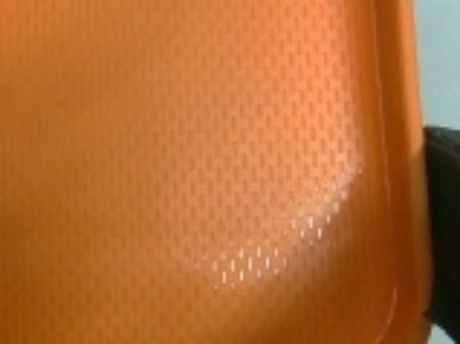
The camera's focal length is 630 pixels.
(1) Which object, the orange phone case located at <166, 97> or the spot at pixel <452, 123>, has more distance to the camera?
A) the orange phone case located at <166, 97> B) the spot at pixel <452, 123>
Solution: B
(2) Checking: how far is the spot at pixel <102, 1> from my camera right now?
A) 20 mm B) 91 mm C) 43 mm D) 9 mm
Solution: B
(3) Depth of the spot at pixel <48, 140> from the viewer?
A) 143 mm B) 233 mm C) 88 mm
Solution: C
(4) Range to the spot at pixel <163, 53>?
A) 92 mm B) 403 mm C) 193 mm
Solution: A
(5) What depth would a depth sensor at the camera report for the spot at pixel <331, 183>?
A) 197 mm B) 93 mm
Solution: B
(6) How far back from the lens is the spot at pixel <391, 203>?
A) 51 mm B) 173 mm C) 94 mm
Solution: C
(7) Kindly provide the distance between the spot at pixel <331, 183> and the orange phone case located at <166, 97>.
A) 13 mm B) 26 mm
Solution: B
